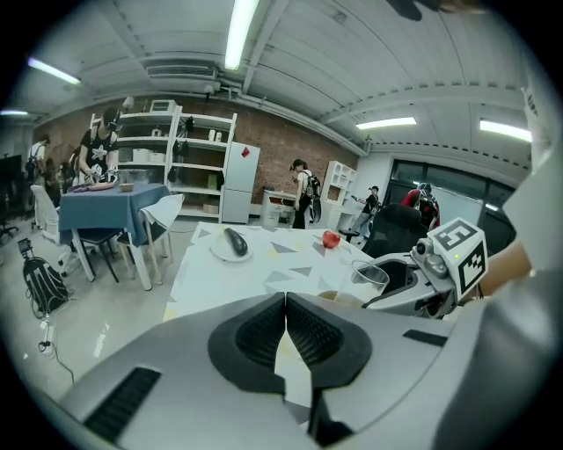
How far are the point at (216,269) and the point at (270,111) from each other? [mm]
~3217 mm

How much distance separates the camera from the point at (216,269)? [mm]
The depth is 291 mm.

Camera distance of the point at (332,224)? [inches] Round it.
It's roughly 135 in from the lens.

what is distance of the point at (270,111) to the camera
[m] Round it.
2.25 m from the camera.

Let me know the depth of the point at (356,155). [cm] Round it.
Somewhere near 365 cm.

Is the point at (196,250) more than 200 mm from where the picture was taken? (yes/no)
yes

